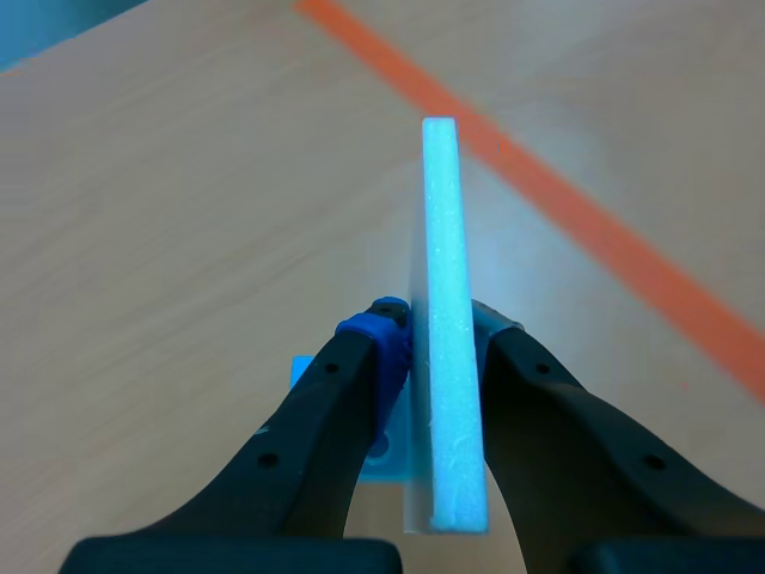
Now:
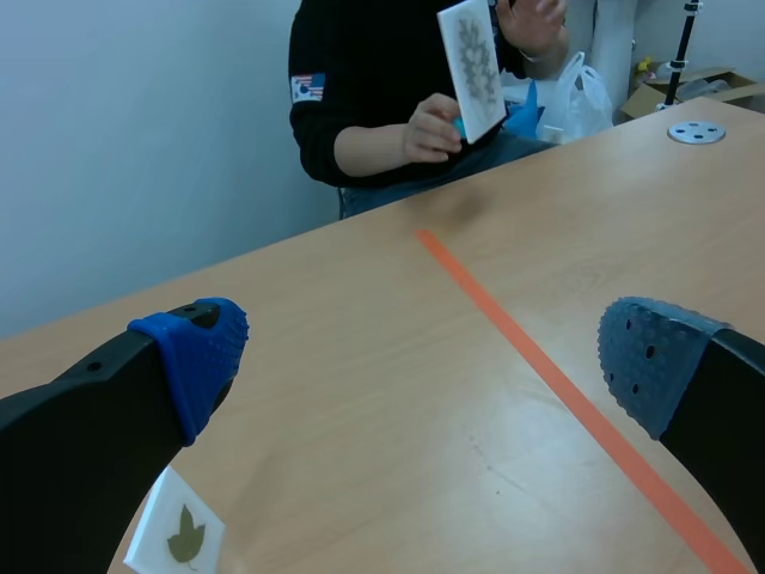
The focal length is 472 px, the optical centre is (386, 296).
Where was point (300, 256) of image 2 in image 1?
[84, 94]
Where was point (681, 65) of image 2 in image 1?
out of view
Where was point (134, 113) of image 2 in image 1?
out of view
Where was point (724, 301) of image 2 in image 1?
out of view
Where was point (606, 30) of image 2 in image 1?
out of view
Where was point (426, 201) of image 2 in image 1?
out of view
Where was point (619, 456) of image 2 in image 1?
out of view
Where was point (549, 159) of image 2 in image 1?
out of view
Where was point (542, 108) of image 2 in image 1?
out of view
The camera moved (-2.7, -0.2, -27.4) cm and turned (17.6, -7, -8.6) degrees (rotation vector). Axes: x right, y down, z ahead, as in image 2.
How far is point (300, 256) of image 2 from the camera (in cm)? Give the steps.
In image 1: (84, 94)
Lens distortion: small
Corrected for the turn = (84, 94) rotated by (-17.6, 7, 8.6) degrees = (199, 225)
Disparity in x = 199 - 300 = -101 px
Pixels from centre = 199 - 386 = -187 px
Depth = (focal length · move right - pixels from centre · move ahead) / disparity = (472 · (-2.7) - (-187) · (-27.4)) / (-101) = (-1274.4 - 5123.8) / (-101) = -6398.2 / (-101) = 63.3 cm
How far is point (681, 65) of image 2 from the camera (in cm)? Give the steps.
In image 1: out of view, so can't triangulate
Estimated depth ≈ 146.9 cm
